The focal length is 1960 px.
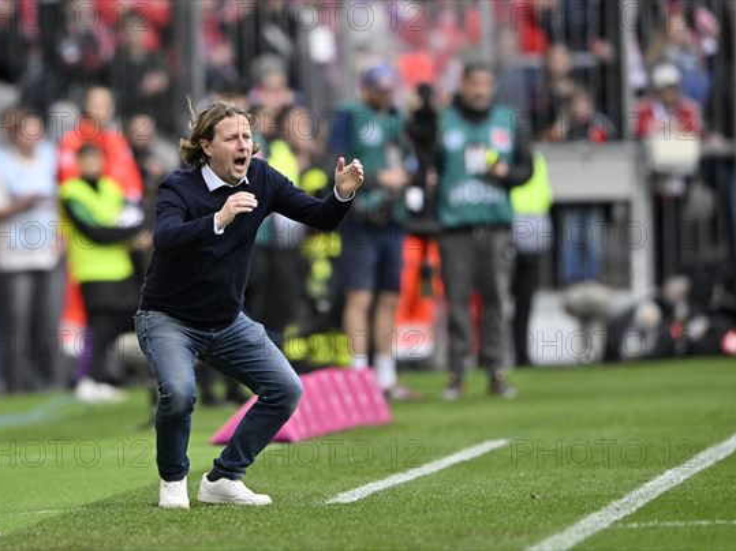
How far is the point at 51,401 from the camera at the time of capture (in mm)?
17396

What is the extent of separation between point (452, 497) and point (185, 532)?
1.50 meters

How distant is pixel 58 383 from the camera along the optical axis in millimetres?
19005

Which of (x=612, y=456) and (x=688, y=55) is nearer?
(x=612, y=456)

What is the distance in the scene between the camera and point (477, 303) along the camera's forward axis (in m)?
19.6

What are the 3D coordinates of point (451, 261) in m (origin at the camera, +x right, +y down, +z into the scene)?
(0.68, -0.12, 15.93)

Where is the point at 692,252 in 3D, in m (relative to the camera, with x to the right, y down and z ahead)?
(3.46, -0.24, 20.87)

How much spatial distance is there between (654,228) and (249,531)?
13.6 m

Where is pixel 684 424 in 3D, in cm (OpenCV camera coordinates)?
(199, 94, 1233)

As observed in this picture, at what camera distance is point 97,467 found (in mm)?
11190

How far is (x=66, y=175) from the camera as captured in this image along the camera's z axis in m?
17.5

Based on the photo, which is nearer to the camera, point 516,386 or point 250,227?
point 250,227

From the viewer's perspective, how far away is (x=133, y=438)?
12995mm

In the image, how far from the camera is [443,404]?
49.4ft

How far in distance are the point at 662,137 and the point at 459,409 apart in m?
6.92

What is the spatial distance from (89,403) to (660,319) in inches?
236

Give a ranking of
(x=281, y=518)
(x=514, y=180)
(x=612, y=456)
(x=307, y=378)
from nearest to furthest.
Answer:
(x=281, y=518) → (x=612, y=456) → (x=307, y=378) → (x=514, y=180)

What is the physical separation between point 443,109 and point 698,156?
18.0ft

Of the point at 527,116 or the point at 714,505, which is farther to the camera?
the point at 527,116

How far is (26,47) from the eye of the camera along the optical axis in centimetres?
2071

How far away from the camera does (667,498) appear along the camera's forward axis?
8.56m

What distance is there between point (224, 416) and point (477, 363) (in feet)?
19.3

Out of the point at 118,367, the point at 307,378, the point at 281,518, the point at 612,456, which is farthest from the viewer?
the point at 118,367
